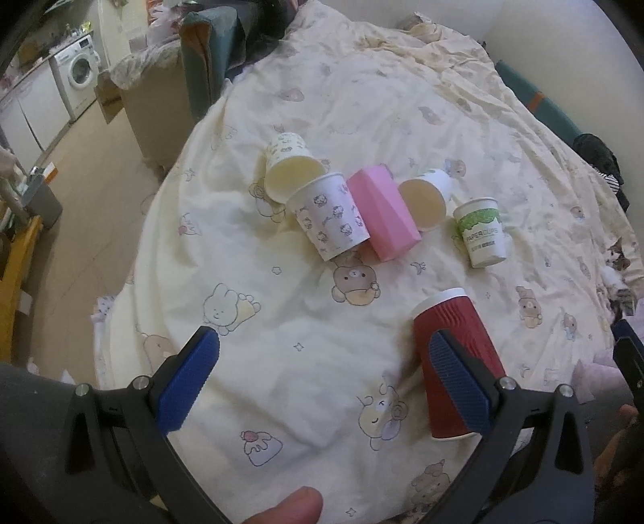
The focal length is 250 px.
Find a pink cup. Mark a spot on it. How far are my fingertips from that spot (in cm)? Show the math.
Where the fingertips would meet: at (323, 323), depth ≈ 13.1 cm
Pink cup: at (390, 224), depth ≈ 25.1 cm
Ahead = object depth - fingertip depth = 25.1 - 13.1 = 12.0 cm
Right of the fingertips ≈ 7.0 cm
Down from the fingertips ≈ -7.0 cm
Total distance = sqrt(ahead^2 + right^2 + down^2) = sqrt(12.0^2 + 7.0^2 + (-7.0)^2) = 15.6 cm
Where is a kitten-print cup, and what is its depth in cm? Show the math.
Pixel: (325, 210)
Edge pixels: (309, 182), (345, 251)
Span in pixels = sqrt((345 - 309)^2 + (251 - 182)^2) = 78 px
Real span ≈ 7.2 cm
Distance from the camera = focal length * real span / span in pixels = 250 * 7.2 / 78 = 23.1 cm
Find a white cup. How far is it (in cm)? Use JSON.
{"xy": [426, 193], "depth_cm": 27.1}
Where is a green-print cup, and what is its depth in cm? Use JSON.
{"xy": [477, 219], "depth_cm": 28.0}
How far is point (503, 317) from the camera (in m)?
0.269
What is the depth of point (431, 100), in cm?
52.2
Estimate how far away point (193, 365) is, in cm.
8.1
